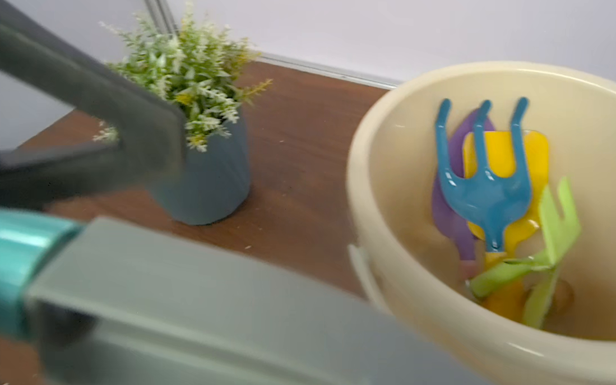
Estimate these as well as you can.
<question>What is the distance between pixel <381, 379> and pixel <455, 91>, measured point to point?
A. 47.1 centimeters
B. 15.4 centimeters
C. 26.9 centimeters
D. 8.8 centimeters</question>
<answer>C</answer>
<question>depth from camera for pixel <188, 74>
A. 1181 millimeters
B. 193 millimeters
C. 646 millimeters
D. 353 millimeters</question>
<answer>D</answer>
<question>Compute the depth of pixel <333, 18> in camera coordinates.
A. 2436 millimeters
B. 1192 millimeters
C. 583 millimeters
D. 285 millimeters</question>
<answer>C</answer>
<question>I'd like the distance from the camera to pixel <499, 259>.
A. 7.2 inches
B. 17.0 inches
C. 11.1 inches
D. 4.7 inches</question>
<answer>C</answer>
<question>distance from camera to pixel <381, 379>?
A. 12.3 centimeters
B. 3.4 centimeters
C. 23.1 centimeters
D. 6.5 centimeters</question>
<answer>D</answer>
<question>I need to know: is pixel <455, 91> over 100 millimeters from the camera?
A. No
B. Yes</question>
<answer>B</answer>
